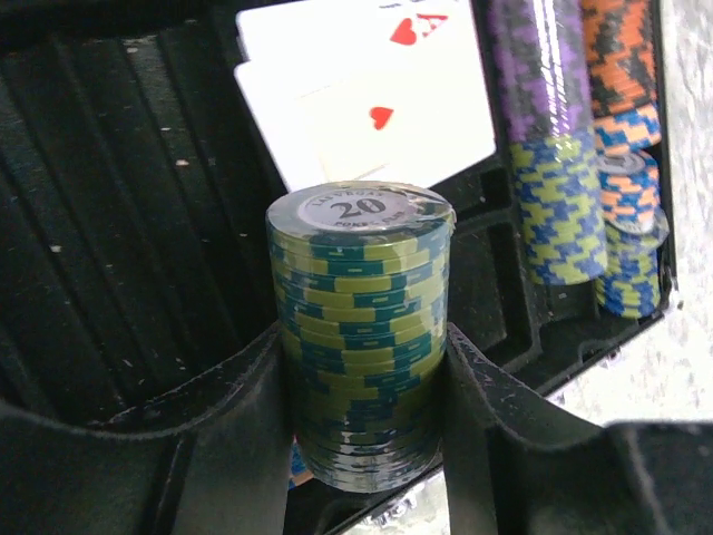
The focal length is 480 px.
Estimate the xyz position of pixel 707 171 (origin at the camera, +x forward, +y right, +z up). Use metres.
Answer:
(0.313, 0.244, 0.067)

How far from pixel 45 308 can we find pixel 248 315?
2.53 inches

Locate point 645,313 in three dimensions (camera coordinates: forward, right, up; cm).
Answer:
(24.5, 15.5, -2.5)

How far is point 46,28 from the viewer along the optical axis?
5.16 inches

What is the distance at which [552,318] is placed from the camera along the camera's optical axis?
0.248 metres

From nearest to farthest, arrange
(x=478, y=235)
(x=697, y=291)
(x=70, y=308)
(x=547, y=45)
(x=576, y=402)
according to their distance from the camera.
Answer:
(x=70, y=308) → (x=547, y=45) → (x=478, y=235) → (x=576, y=402) → (x=697, y=291)

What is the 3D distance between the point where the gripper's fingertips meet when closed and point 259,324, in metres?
0.059

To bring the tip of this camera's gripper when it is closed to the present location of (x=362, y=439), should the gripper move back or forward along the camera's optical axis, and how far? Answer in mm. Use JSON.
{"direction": "back", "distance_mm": 40}

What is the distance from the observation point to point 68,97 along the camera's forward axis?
14.2cm

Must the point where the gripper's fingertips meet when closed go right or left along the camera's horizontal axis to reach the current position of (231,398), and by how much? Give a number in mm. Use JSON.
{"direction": "left", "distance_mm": 27}

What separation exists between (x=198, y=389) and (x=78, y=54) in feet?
0.359

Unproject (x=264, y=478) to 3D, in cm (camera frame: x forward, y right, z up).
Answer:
(10.2, -1.9, -4.4)

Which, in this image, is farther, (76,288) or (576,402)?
(576,402)

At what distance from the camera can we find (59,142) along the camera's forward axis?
0.150 m

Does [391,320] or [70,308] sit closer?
[391,320]

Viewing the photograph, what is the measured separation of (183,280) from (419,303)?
0.098 metres

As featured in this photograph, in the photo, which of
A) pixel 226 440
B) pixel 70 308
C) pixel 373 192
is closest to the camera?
pixel 226 440

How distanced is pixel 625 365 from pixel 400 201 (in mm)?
277

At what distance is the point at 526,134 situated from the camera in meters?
0.195

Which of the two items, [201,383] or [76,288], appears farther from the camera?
[76,288]

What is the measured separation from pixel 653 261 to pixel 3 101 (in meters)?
0.277

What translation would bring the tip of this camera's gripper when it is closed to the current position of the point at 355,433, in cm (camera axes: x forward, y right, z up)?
(-4.0, -0.6, -1.9)

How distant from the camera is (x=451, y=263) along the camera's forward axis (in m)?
0.219

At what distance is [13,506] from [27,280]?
0.131 m

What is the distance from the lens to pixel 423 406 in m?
0.111

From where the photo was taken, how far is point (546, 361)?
0.753ft

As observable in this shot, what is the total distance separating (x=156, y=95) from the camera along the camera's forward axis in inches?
6.32
